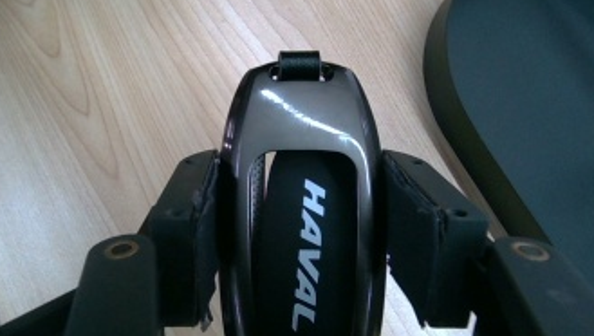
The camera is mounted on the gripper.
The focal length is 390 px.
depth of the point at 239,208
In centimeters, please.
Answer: ~8.9 centimeters
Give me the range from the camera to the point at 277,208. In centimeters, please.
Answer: ~9.0 centimeters
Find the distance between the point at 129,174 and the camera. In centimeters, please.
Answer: ~20.4 centimeters
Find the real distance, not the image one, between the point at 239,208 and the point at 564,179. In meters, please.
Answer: ~0.207 meters
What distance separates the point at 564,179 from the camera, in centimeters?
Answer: ~22.3 centimeters
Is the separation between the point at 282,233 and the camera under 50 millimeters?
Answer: no
